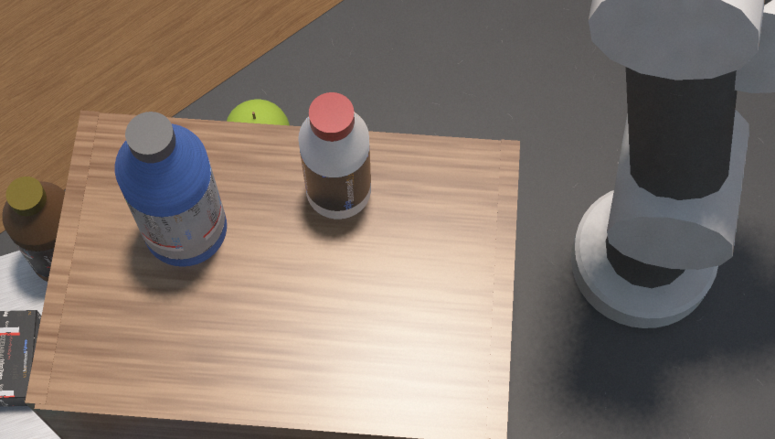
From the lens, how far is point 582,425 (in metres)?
1.140

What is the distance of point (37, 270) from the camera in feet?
3.827

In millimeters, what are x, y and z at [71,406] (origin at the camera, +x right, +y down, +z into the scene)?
(-220, 131, 922)

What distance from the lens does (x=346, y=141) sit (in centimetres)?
88.4

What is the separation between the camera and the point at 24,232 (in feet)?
3.598

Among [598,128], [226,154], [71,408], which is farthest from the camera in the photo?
[598,128]

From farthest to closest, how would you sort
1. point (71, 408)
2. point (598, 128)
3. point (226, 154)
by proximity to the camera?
1. point (598, 128)
2. point (226, 154)
3. point (71, 408)

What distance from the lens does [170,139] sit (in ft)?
2.721

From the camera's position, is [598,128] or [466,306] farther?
[598,128]

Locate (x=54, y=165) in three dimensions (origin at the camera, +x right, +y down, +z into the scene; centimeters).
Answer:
(-56.4, -9.2, 223.5)

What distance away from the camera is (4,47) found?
2325mm

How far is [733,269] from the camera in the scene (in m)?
1.195

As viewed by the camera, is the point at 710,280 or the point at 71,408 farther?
the point at 710,280

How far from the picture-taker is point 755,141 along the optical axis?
4.084 ft

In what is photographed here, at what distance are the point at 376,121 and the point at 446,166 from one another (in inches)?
10.77

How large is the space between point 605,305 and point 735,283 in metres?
0.129

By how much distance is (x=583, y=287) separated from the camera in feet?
3.839

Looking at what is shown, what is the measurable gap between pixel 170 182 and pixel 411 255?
0.656 feet

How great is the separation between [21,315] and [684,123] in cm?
60.3

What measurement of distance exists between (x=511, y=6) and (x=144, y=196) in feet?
1.839

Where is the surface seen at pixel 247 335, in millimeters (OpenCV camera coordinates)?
(-100, 82, 942)

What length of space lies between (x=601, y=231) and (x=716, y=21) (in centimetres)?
45.6

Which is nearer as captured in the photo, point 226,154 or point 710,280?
point 226,154
